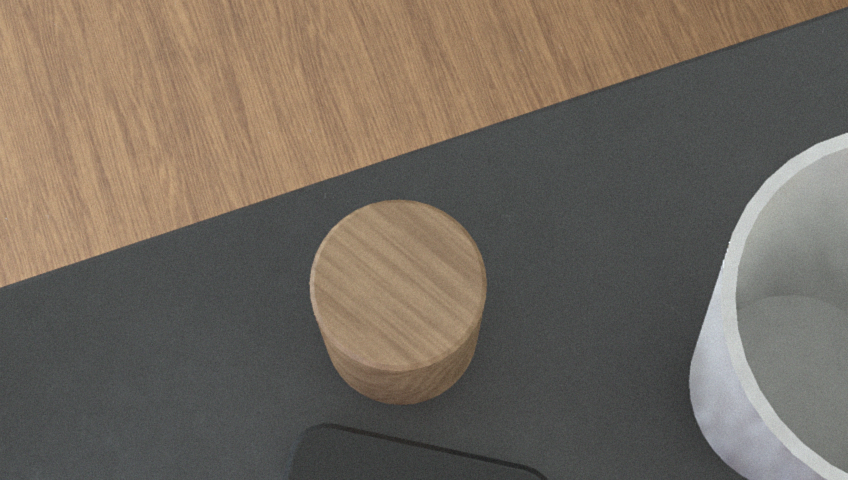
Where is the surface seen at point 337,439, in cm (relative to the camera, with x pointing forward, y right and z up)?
(32.6, -2.3, -5.2)

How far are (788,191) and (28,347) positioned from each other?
0.205 metres

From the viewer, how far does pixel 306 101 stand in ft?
4.241

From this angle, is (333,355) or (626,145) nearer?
(333,355)

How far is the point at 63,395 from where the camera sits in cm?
33.7

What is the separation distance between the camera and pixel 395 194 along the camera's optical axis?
35.4 cm

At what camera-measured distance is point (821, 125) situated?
0.361 m

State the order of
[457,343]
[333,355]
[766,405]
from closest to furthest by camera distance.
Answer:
1. [766,405]
2. [457,343]
3. [333,355]

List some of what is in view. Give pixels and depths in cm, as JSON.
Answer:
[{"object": "cylinder", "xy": [399, 300], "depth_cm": 29.3}]

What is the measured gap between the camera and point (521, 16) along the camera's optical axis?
132.1 centimetres

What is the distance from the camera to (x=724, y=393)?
273 mm

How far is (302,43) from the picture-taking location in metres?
1.312

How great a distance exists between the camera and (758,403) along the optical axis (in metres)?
0.247

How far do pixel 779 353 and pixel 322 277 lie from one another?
129mm

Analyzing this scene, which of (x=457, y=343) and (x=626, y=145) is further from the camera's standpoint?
(x=626, y=145)

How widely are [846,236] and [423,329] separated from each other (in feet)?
0.353

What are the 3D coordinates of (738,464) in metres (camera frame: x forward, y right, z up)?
(0.316, 0.080, -0.057)
